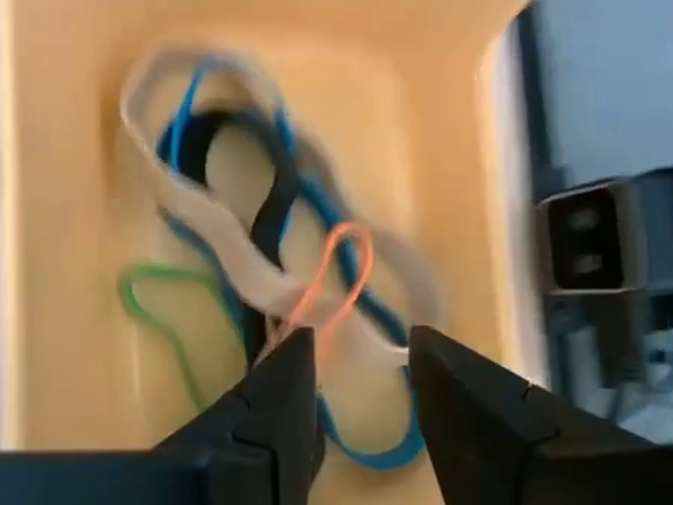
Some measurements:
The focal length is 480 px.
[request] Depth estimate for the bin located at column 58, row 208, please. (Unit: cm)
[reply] 16.8 centimeters.
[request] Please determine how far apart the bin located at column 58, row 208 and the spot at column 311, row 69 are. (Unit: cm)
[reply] 11.1 centimeters.
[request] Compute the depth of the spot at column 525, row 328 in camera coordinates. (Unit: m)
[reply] 0.220 meters.
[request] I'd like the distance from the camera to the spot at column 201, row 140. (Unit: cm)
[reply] 17.9 centimeters.
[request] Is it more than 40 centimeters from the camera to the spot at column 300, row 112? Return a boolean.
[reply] False
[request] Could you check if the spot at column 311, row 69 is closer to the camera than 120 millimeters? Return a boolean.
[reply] False
